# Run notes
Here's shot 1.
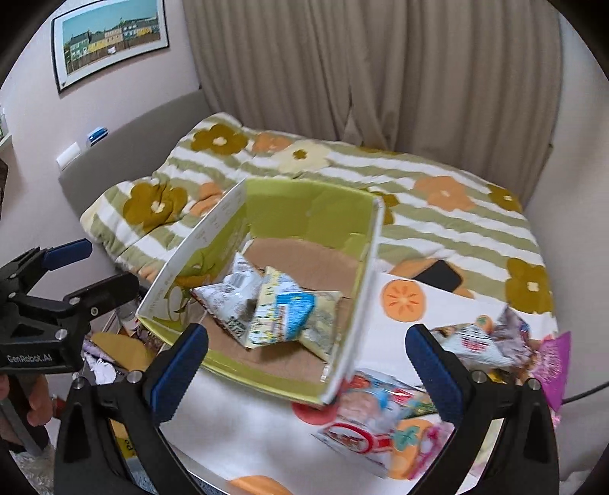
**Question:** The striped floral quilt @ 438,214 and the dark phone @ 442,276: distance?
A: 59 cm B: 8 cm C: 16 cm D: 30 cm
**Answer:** D

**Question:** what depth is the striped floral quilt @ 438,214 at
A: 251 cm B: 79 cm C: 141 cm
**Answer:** B

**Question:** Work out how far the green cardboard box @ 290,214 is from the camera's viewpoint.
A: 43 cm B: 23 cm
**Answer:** A

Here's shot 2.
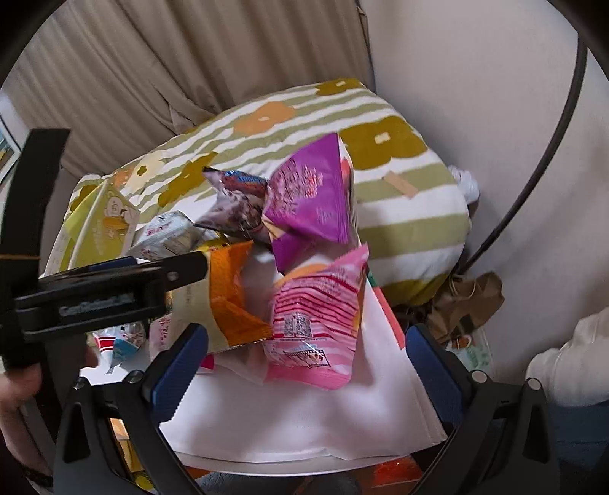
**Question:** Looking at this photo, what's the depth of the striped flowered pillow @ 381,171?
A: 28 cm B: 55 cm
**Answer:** B

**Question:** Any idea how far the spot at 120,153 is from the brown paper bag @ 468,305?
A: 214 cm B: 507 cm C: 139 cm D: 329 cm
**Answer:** A

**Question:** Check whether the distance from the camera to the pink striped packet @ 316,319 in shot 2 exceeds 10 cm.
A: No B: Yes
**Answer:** B

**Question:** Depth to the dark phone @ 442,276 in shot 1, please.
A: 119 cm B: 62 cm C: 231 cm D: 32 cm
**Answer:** B

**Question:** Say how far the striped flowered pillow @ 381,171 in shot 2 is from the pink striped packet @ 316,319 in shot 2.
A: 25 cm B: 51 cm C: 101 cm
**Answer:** B

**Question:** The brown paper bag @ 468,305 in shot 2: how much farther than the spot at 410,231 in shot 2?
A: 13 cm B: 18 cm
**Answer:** A

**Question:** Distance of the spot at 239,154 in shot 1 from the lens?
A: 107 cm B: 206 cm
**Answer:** A

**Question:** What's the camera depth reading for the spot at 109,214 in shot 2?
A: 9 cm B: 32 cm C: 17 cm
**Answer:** B

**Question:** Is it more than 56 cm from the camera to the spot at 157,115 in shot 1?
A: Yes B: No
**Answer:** A

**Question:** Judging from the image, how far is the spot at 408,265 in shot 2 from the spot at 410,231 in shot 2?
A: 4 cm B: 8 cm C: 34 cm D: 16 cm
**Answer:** B

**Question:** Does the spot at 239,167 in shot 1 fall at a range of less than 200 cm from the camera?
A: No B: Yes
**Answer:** B

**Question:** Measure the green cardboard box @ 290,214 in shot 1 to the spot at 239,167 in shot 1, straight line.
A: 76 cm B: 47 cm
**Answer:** A

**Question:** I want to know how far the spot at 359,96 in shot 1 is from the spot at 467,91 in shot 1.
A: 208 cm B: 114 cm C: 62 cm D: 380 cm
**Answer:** C

